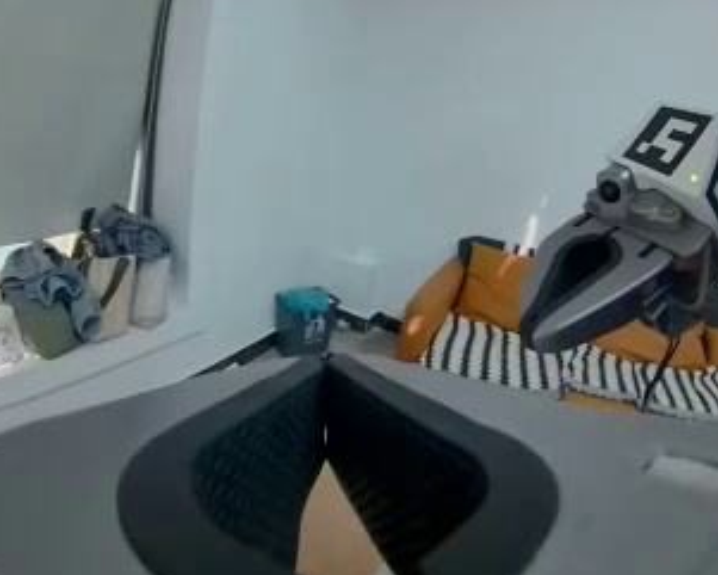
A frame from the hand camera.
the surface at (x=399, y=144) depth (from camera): 5.7 feet
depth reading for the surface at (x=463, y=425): 0.3 feet
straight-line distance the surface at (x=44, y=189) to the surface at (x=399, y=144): 5.1 feet
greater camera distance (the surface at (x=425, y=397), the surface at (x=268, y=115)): the surface at (x=268, y=115)
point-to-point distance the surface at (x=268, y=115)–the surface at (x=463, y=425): 4.5 feet
